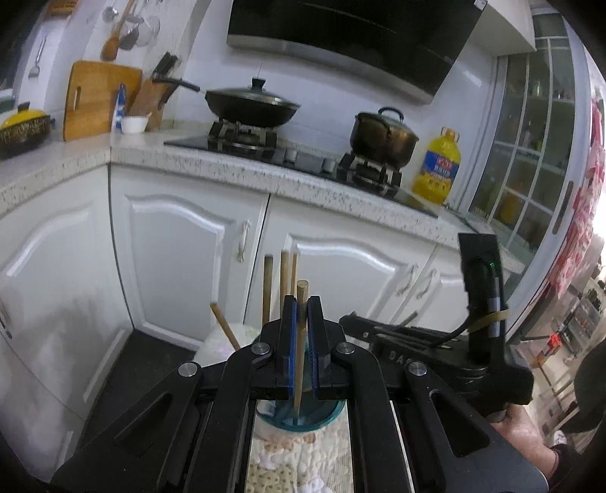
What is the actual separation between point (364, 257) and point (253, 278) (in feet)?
0.923

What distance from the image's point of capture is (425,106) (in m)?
0.822

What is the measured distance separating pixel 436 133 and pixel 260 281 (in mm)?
1028

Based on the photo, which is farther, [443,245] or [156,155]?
[443,245]

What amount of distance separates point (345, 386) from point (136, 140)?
71.6 cm

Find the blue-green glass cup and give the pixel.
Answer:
[303,419]

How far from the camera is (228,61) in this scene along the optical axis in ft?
2.431

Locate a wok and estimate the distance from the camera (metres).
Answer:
[249, 104], 0.554 metres

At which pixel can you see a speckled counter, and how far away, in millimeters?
[264, 175], 437 millimeters

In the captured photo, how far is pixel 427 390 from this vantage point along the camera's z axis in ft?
0.175

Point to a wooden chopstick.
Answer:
[299, 341]

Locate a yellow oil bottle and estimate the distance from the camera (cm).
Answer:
(437, 167), 82.2 cm

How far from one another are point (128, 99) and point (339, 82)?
0.866 metres

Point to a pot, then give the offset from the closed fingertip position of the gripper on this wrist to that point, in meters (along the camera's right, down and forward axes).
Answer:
(383, 135), offset (0.245, -0.366, 0.468)

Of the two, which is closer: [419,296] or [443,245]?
[443,245]

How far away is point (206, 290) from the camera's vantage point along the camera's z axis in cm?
61.2

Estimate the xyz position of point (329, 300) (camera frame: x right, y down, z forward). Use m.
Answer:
(0.080, 0.140, 0.622)

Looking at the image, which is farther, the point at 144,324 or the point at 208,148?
the point at 144,324

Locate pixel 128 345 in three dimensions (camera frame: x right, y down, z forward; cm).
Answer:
(-67.3, 38.0, 67.7)

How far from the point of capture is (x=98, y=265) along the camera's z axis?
47.8cm

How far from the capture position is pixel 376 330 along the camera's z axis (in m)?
0.190

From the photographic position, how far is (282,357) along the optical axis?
0.250 ft

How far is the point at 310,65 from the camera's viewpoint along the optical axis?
2.509 ft
